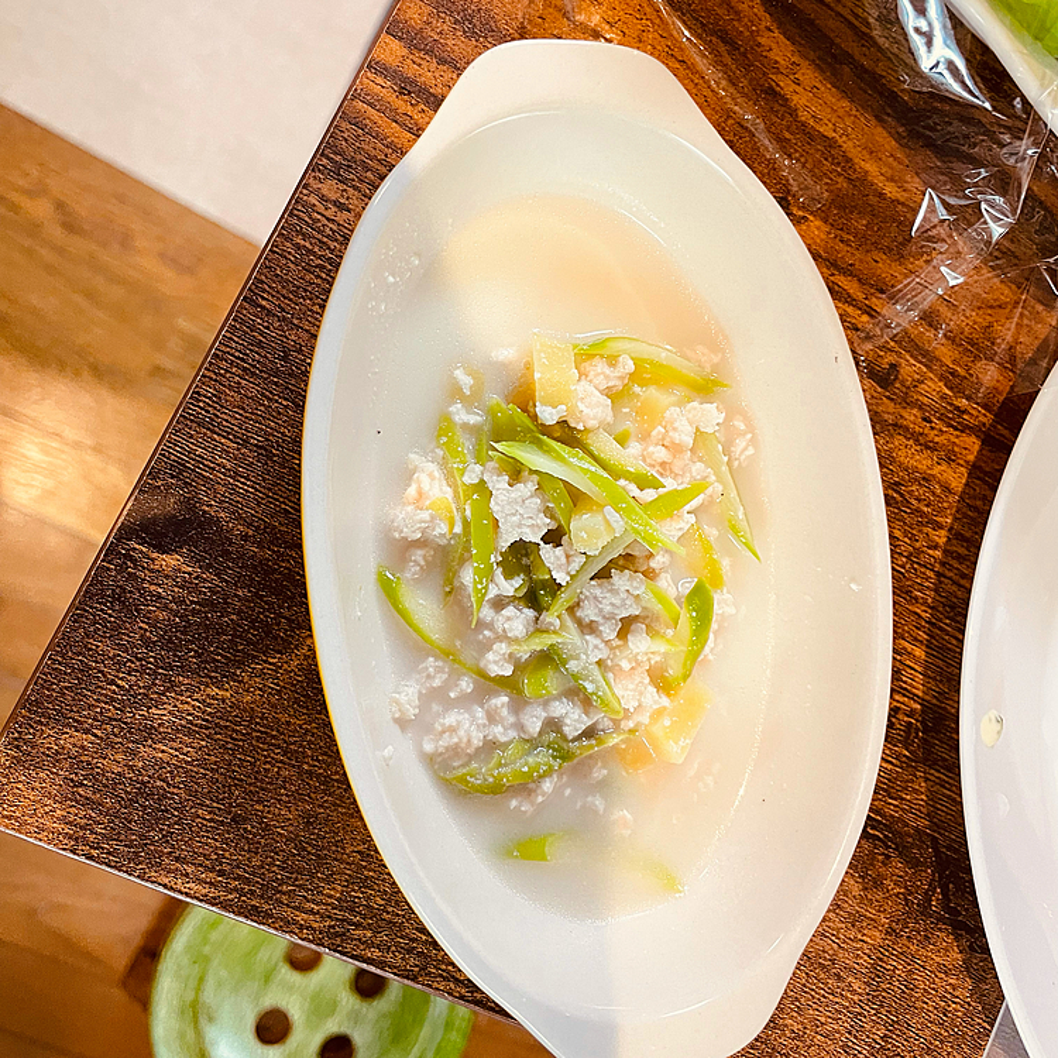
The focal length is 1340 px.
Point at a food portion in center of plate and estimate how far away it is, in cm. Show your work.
Position in the image: (569, 566)
Edge pixels: (509, 854), (628, 337)
Size in pixels = √((628 − 509)² + (854 − 337)²) = 531 px
Real size ≈ 13.4 cm
Distance = focal length × real size ÷ size in pixels = 1340 × 13.4 ÷ 531 = 33.8 cm
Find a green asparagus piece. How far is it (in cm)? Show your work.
Position in the image: (480, 535)
Edge pixels: (473, 627), (485, 423)
Size in pixels = √((485 − 473)² + (627 − 423)²) = 204 px
Real size ≈ 5.1 cm
Distance = focal length × real size ÷ size in pixels = 1340 × 5.1 ÷ 204 = 33.5 cm
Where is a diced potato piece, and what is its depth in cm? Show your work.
Position in the image: (553, 378)
Edge pixels: (552, 339), (556, 421)
Size in pixels = √((556 − 552)² + (421 − 339)²) = 82 px
Real size ≈ 2.1 cm
Distance = focal length × real size ÷ size in pixels = 1340 × 2.1 ÷ 82 = 34.3 cm
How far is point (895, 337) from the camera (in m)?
0.37
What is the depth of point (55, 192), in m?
0.40
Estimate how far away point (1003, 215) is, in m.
0.36
